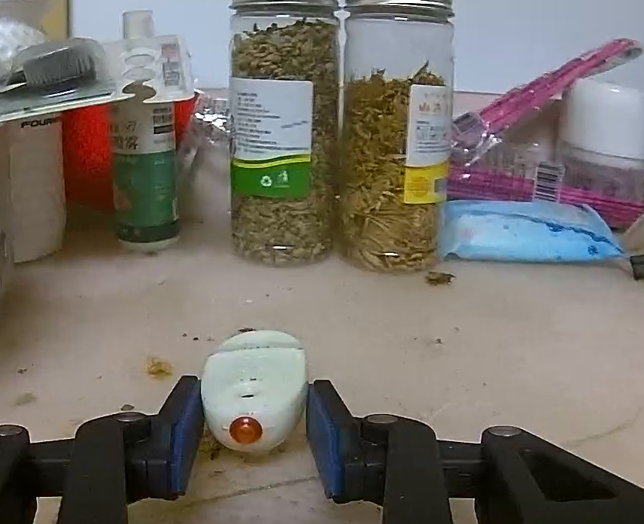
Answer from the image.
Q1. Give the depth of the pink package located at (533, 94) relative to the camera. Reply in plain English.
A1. 16.1 inches.

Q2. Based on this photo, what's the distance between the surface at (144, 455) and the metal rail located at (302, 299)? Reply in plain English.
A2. I'd need a view that shows the metal rail, and this one doesn't.

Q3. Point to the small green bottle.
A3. (148, 162)

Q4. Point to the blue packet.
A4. (527, 230)

